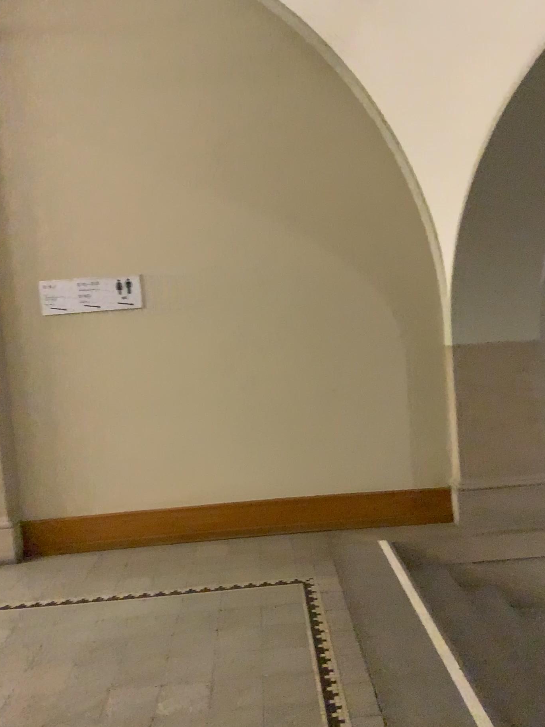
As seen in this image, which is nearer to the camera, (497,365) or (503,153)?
(503,153)

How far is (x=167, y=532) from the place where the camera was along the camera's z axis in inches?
160

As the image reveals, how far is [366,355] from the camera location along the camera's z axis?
407cm

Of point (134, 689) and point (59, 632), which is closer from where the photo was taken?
point (134, 689)

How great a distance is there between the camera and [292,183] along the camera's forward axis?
13.0 ft

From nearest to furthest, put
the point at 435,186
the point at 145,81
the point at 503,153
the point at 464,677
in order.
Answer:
the point at 464,677 < the point at 503,153 < the point at 435,186 < the point at 145,81

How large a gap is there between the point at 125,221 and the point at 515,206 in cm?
232

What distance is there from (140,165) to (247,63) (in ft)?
3.01

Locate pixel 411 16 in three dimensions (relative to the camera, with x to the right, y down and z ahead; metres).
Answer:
(0.66, -1.64, 2.97)

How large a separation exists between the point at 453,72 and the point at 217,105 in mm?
1558

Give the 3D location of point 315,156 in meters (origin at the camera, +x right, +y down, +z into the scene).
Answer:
(0.27, -1.30, 3.96)

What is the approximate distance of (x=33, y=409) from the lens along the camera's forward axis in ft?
13.2

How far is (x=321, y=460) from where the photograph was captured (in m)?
4.12

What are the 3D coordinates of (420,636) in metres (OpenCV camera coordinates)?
(0.62, 1.15, 2.69)

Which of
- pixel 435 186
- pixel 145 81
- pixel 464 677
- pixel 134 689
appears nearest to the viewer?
pixel 134 689

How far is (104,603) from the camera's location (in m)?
3.25

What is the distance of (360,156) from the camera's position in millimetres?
3965

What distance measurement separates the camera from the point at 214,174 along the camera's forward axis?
3959mm

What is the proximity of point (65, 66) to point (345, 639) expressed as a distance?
360 centimetres

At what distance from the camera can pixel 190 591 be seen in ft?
10.9

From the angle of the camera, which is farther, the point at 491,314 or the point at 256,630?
the point at 491,314

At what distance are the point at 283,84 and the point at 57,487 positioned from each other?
9.64 feet

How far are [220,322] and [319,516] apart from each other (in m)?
1.40
